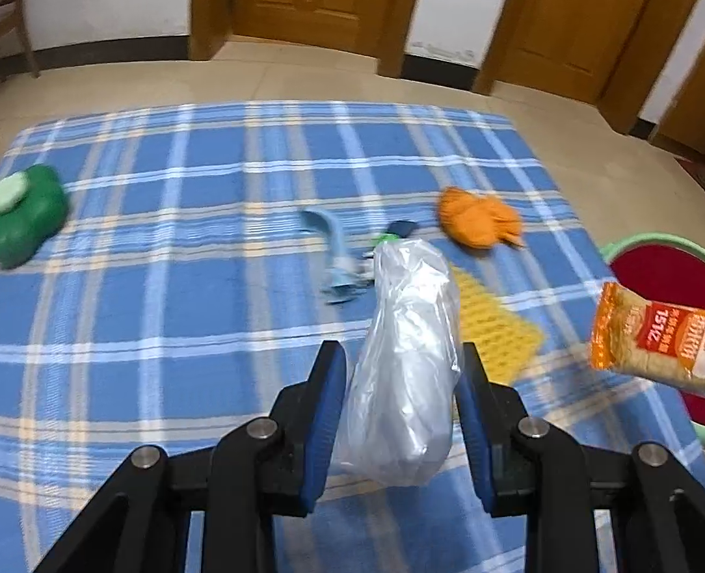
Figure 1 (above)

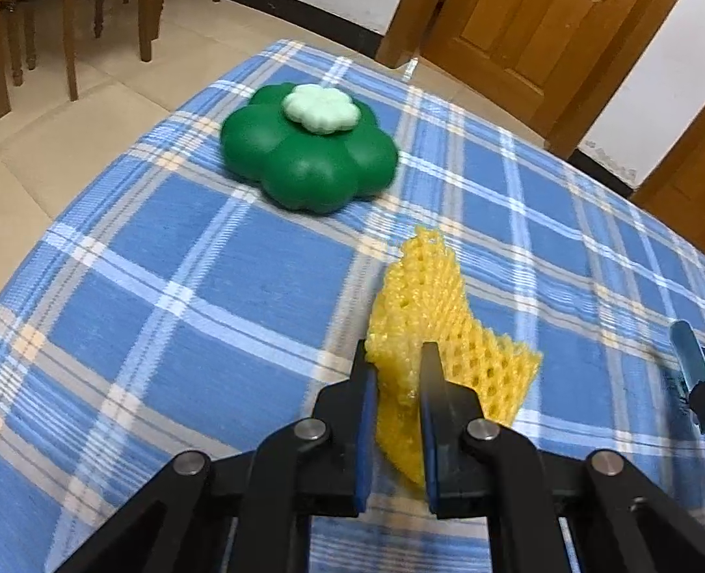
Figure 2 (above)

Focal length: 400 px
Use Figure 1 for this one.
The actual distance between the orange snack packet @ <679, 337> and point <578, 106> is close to 2.262 metres.
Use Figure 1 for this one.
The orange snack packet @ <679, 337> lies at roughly 0.140 metres from the camera.
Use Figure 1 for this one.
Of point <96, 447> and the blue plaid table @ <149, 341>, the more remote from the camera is the blue plaid table @ <149, 341>.
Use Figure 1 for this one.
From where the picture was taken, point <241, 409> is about 0.194 metres away.
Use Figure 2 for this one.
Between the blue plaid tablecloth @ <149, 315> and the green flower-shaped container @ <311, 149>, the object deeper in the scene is the green flower-shaped container.
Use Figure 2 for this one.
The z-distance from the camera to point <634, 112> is 1.221 metres.
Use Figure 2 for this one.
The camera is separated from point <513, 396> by 0.134 metres.
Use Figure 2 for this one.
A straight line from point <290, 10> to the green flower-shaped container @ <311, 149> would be 1.931 metres long.
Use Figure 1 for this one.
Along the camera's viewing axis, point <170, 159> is 0.297 metres out.
